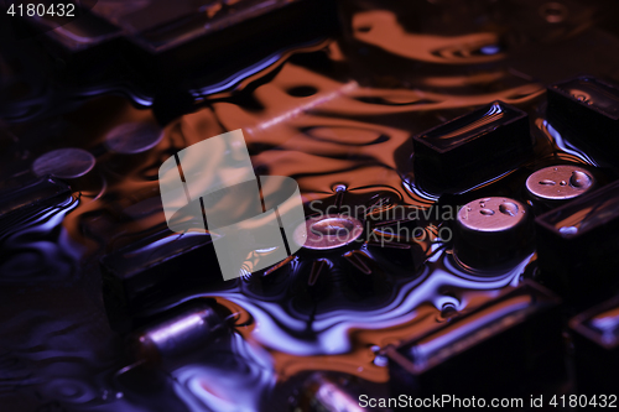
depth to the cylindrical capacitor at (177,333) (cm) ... 10
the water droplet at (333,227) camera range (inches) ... 4
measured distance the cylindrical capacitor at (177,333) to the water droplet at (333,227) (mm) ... 20
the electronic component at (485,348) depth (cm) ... 9
